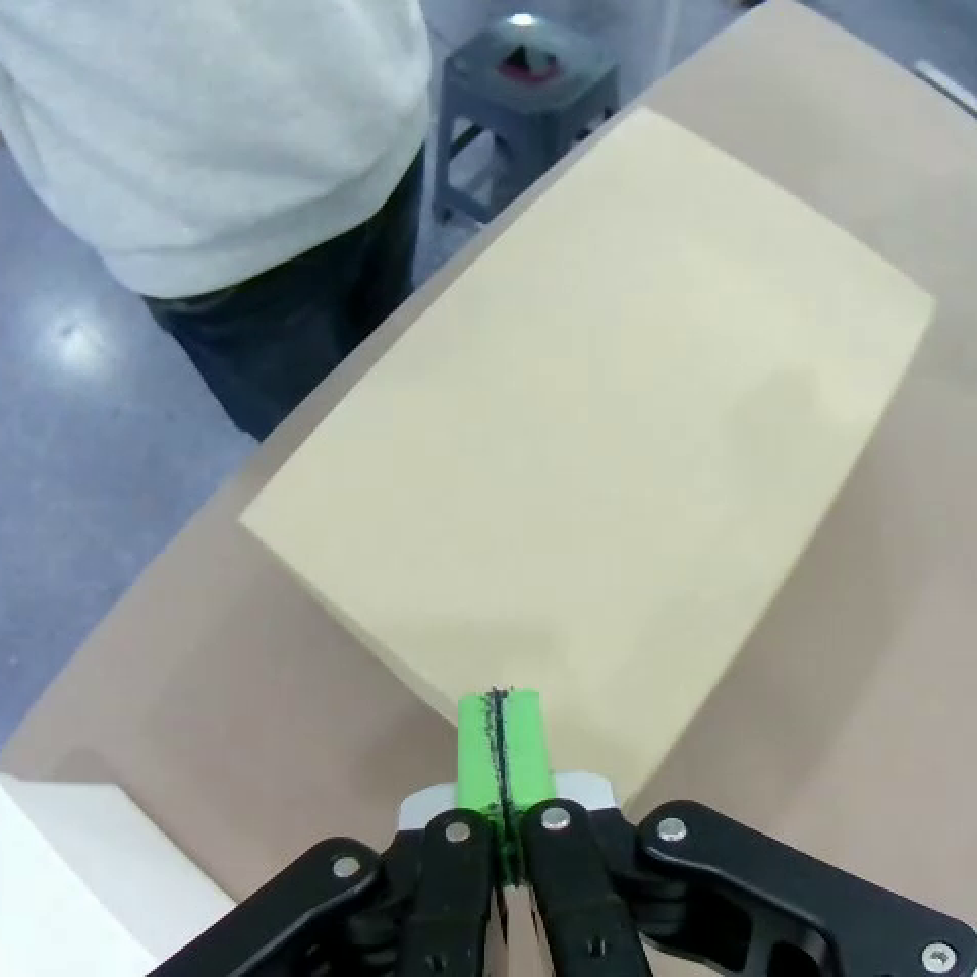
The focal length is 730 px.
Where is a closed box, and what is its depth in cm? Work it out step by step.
Position in the image: (613, 448)
Opposite edges: (421, 314), (787, 575)
Size in pixels = √((787 − 421)² + (575 − 314)²) = 450 px
Physical size ≈ 21.4 cm
Depth = focal length × physical size ÷ size in pixels = 730 × 21.4 ÷ 450 = 34.7 cm
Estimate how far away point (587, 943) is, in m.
0.08
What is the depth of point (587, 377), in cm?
34.6
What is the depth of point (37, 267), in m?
1.49
